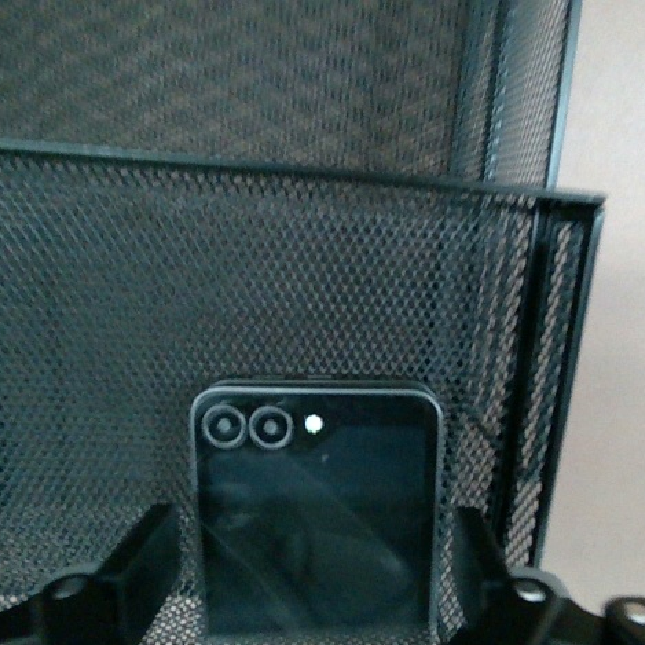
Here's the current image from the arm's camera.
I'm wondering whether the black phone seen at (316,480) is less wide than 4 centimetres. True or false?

False.

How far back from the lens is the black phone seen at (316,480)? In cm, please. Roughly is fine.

16

